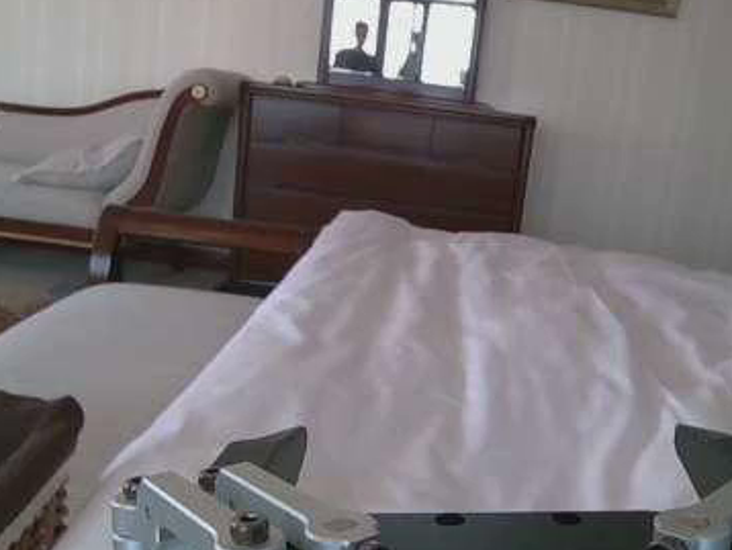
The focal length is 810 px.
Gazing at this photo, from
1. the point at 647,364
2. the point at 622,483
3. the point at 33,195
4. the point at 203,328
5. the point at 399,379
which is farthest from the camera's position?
the point at 33,195

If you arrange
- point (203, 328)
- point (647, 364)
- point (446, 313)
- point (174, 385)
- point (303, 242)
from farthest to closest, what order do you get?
point (303, 242) → point (203, 328) → point (174, 385) → point (446, 313) → point (647, 364)

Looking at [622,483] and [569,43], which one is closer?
[622,483]

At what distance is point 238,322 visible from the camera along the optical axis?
1.576m

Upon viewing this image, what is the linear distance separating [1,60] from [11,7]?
0.762ft

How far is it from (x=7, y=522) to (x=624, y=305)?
96.5 centimetres

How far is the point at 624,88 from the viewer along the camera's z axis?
3.497m

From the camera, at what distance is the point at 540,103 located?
3544mm

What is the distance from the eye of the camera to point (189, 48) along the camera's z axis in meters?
3.598

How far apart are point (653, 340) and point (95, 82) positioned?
3178mm

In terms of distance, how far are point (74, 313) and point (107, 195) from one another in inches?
64.98

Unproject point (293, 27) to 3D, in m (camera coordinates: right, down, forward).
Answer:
(-0.310, -1.080, 3.547)

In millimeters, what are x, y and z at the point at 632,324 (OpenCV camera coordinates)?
(379, 70, 1116)

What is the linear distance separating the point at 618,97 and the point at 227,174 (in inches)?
69.68

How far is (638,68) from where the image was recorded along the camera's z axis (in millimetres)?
3472

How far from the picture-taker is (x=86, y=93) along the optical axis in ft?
12.026

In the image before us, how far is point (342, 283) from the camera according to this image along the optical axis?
1131mm

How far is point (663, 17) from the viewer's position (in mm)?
3417

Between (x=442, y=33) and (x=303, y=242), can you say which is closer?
(x=303, y=242)

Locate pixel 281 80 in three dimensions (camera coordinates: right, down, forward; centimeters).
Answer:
(-35.9, -83.8, 351.9)

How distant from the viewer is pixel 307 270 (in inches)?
47.79

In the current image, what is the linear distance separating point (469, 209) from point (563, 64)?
2.875 ft

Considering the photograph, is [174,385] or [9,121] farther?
[9,121]
